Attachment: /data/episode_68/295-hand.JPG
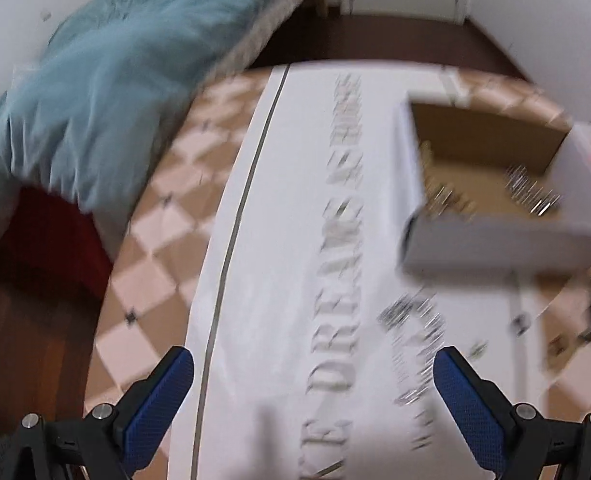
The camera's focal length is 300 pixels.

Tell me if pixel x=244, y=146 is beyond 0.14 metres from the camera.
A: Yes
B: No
A: Yes

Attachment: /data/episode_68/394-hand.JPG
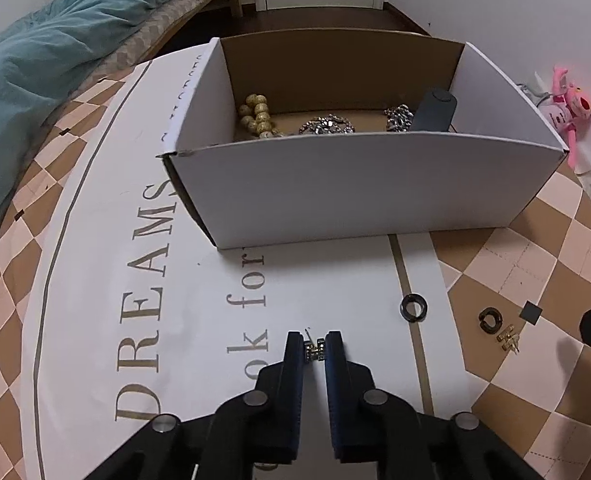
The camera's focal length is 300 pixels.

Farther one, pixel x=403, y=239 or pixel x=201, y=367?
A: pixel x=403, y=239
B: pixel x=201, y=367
A: pixel x=403, y=239

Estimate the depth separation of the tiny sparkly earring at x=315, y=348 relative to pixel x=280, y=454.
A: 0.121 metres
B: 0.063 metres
B: 0.063 metres

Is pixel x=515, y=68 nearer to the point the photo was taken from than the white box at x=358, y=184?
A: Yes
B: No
B: No

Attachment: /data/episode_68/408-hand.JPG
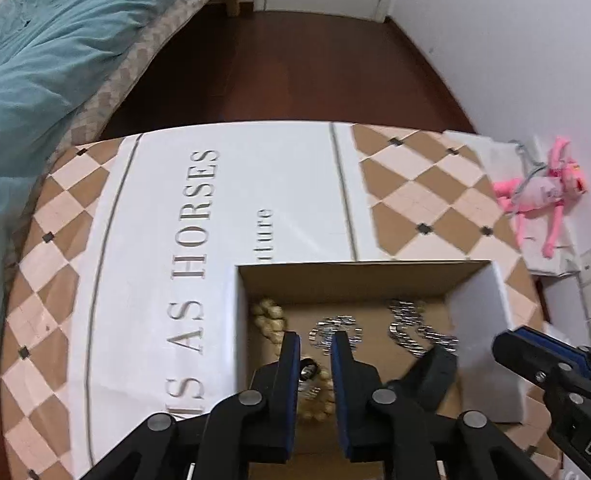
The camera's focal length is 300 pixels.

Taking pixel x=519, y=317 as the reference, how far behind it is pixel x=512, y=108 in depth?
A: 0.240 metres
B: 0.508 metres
B: 0.508 metres

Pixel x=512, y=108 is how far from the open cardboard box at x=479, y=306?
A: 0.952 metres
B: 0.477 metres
A: 0.952 metres

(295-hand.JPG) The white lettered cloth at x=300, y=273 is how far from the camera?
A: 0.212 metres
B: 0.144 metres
A: 0.212 metres

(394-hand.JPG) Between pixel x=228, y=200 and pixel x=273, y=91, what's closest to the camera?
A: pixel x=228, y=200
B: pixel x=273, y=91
A: pixel x=228, y=200

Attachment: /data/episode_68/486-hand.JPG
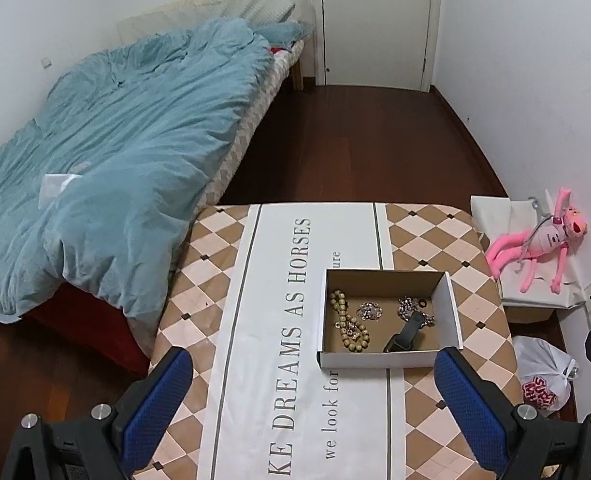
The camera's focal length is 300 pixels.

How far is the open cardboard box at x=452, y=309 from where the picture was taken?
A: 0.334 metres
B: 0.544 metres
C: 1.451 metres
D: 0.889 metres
A: 0.334 metres

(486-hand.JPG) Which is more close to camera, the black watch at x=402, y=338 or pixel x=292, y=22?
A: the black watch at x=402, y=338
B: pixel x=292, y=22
A: the black watch at x=402, y=338

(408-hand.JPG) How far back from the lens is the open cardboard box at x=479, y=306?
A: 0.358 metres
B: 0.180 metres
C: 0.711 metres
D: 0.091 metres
B: 0.180 metres

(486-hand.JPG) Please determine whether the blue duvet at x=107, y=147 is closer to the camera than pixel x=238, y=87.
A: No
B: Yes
B: Yes

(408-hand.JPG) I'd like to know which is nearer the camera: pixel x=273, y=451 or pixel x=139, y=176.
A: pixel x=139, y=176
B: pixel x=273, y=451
B: pixel x=273, y=451

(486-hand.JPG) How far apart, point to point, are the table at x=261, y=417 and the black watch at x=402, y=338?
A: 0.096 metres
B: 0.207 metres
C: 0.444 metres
B: 0.207 metres

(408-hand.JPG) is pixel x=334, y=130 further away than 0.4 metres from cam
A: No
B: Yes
A: No

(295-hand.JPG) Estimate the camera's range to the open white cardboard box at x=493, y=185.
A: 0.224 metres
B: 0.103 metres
A: 0.224 metres

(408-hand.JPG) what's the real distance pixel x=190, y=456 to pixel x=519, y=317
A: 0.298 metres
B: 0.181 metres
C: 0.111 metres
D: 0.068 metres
A: 0.298 metres

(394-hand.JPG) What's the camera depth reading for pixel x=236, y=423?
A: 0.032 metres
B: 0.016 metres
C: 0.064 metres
C: 0.064 metres

